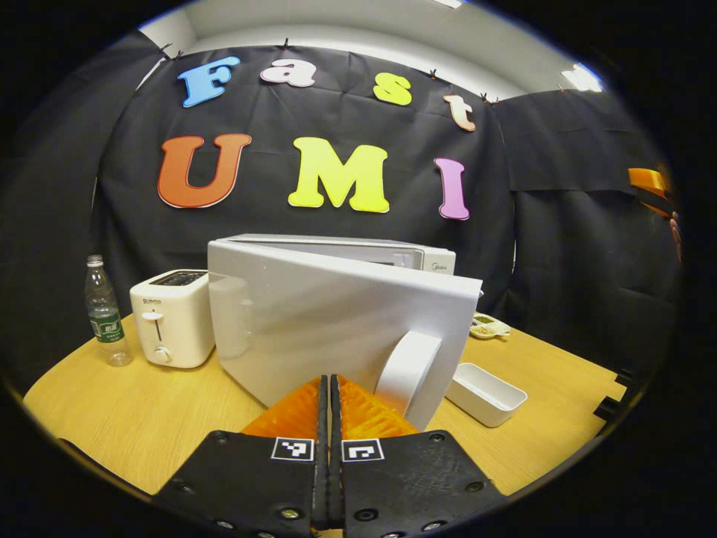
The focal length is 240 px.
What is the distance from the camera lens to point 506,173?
3.037ft

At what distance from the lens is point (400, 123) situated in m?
0.796

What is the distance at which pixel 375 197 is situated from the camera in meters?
0.782

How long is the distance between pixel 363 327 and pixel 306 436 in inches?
3.41

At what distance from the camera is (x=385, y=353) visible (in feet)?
0.473

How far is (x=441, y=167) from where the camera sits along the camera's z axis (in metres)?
0.824

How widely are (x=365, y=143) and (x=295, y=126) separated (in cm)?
26.0

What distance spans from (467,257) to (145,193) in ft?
3.885

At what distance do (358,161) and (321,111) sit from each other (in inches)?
10.59

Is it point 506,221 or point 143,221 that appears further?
point 506,221

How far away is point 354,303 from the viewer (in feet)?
0.500

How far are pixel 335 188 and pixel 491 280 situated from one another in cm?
78.3

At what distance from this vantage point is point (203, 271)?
424 mm

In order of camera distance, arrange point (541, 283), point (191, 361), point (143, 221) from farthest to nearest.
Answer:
1. point (541, 283)
2. point (143, 221)
3. point (191, 361)

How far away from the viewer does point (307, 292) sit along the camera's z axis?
6.67 inches

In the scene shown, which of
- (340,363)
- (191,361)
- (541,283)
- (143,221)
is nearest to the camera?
(340,363)

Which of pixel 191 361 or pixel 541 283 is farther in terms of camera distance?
pixel 541 283

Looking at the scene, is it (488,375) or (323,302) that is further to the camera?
(488,375)

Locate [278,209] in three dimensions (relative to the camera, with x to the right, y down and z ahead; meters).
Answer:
(-0.238, -0.206, 0.675)

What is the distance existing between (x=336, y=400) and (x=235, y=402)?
245 millimetres

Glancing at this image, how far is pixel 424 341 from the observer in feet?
0.417

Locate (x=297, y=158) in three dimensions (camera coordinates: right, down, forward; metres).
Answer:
(-0.188, -0.409, 0.678)

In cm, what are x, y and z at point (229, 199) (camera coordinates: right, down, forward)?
(-37.7, -23.9, 60.6)
